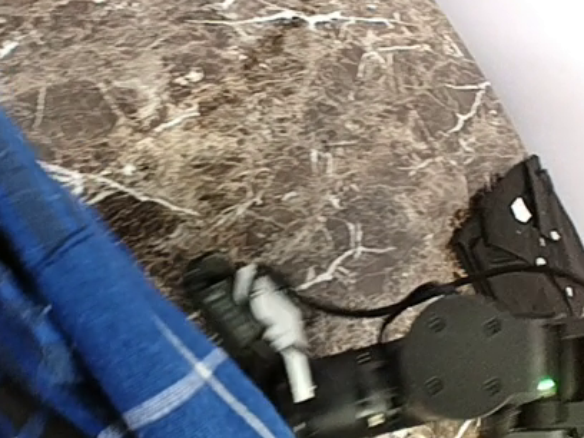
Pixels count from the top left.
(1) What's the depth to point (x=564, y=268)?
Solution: about 574mm
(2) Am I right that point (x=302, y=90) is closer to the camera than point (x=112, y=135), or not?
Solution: no
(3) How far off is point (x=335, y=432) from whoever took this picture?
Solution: about 262mm
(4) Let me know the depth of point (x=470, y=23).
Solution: about 702mm
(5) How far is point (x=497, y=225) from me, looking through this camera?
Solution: about 525mm
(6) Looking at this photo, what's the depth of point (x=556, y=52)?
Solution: about 639mm
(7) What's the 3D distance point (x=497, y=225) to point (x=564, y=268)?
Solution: about 144mm
